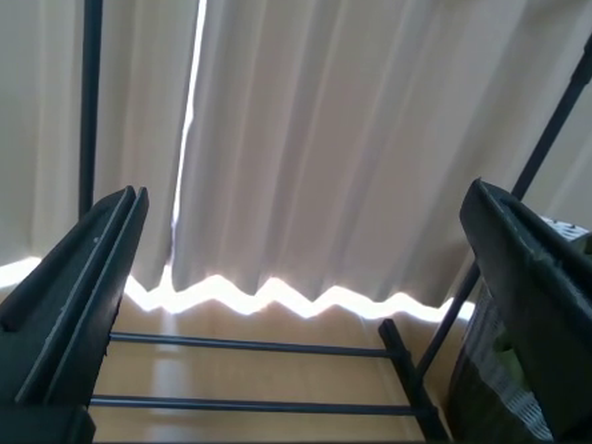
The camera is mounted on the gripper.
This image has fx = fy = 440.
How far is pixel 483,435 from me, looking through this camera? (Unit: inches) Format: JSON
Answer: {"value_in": 34.8}
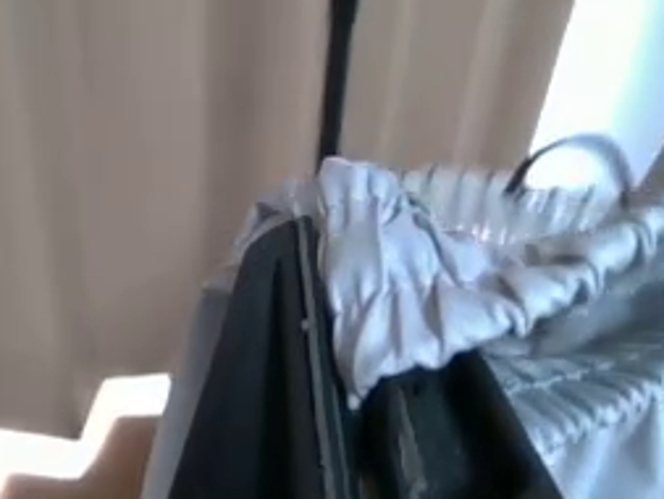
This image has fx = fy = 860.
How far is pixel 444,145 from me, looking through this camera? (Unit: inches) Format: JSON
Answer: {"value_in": 57.6}
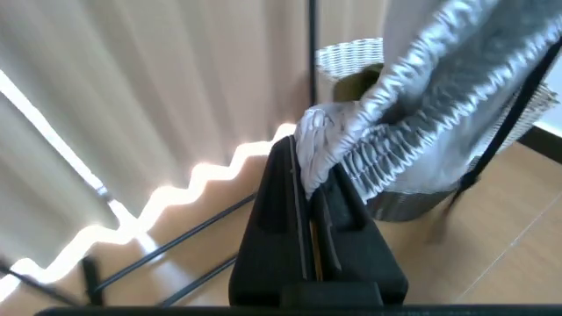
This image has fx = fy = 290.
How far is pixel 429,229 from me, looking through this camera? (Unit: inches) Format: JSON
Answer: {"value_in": 34.7}
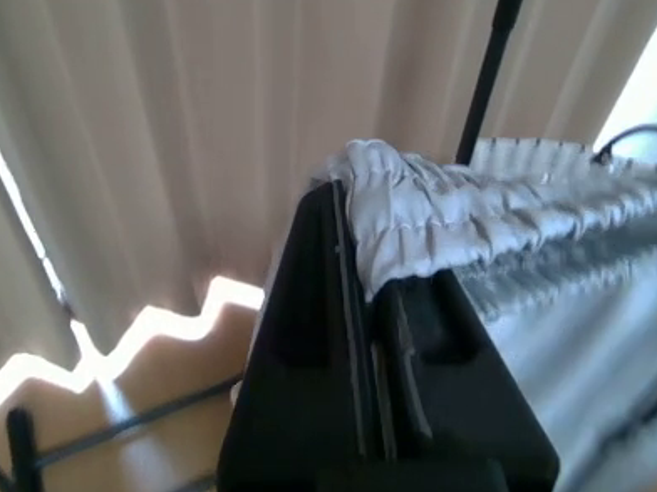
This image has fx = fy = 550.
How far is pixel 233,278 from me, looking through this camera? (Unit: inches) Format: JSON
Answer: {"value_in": 46.2}
